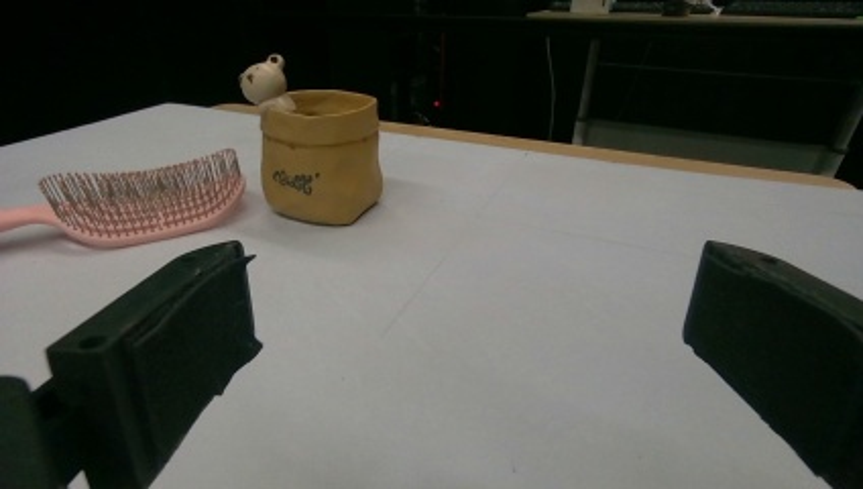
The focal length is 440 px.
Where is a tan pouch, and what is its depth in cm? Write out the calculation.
Location: (320, 157)
Endpoints: (261, 157), (377, 157)
Apparent size = 377 - 261 = 116 px
Actual size ≈ 7.8 cm
Depth = focal length · actual size / apparent size = 440 · 7.8 / 116 = 29.6 cm
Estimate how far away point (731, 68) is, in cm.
141.4
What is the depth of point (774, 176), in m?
0.402
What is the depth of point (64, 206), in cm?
28.4
